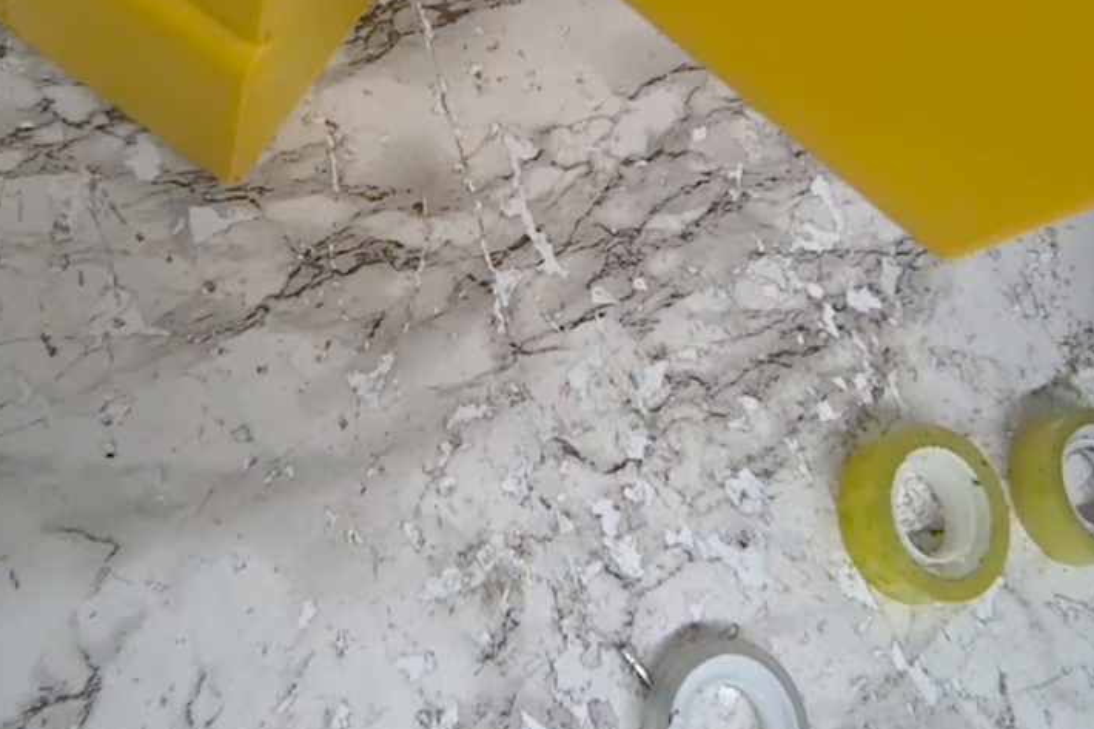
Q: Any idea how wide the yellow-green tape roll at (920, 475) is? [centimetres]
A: My estimate is 5.2 cm.
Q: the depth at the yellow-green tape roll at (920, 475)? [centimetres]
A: It's 32.3 cm away.
